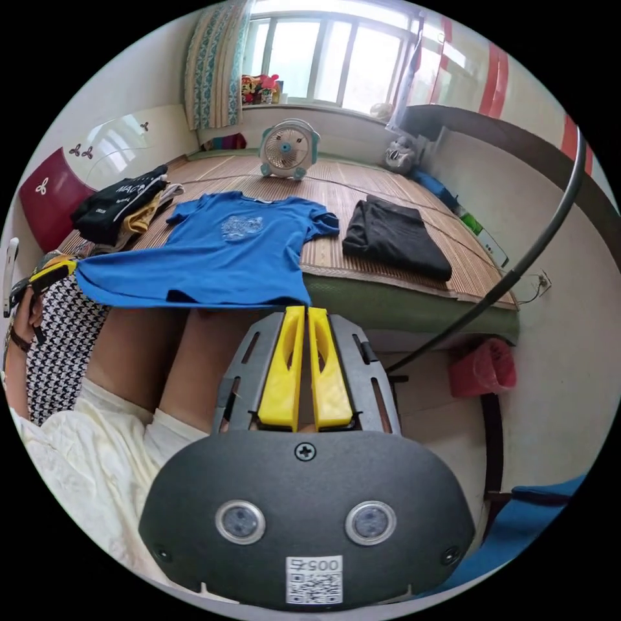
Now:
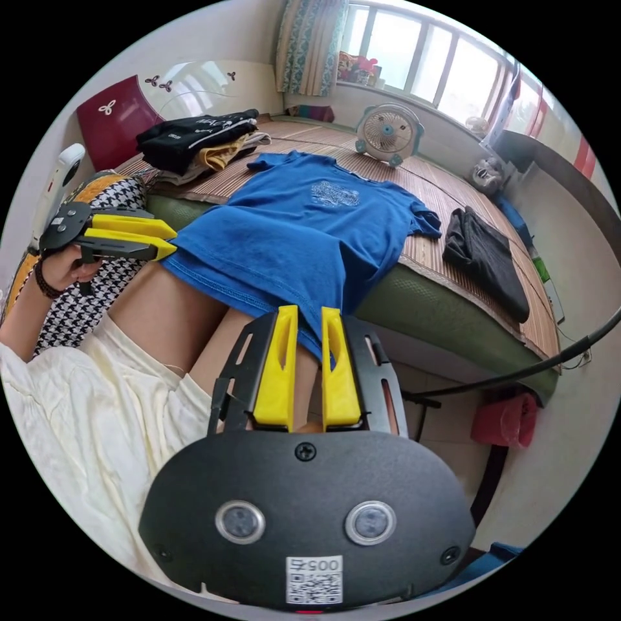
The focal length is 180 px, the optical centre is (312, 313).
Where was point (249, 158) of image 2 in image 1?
[167, 212]
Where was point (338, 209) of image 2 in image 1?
[244, 238]
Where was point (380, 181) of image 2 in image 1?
[283, 199]
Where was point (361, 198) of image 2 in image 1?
[265, 222]
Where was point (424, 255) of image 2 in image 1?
[324, 256]
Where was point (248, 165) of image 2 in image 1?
[167, 220]
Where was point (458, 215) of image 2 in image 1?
[360, 206]
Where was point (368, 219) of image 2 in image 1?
[271, 239]
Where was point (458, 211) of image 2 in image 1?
[360, 202]
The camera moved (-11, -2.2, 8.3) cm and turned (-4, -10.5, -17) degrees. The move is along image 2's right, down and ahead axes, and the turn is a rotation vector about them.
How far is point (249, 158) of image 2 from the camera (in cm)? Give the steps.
Same point in image 1: (167, 212)
Lens distortion: too large to triangulate
Depth ≈ 55.2 cm
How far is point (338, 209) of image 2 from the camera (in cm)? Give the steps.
Same point in image 1: (244, 238)
Lens distortion: too large to triangulate
Depth ≈ 42.1 cm
